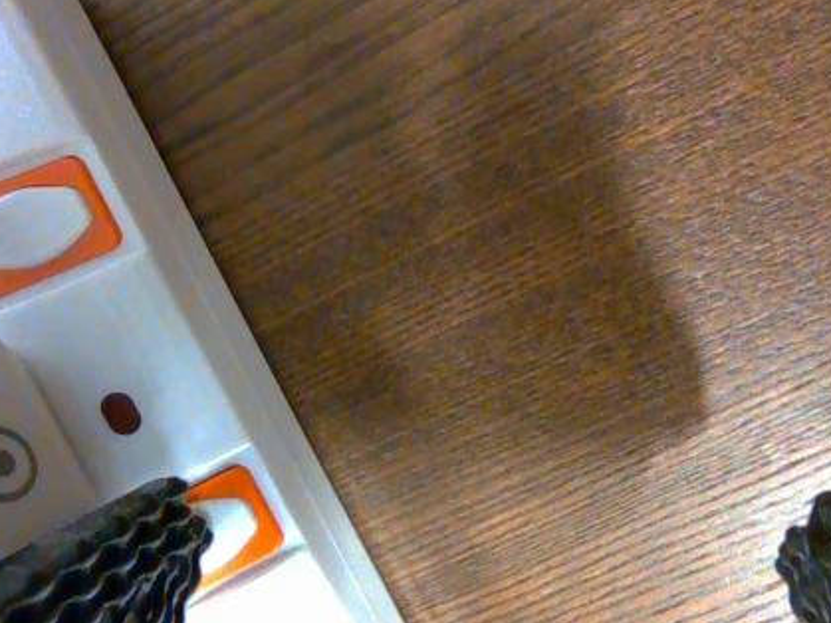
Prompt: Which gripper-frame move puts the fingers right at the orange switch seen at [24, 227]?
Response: Left by 72 mm, then up by 39 mm, then forward by 18 mm.

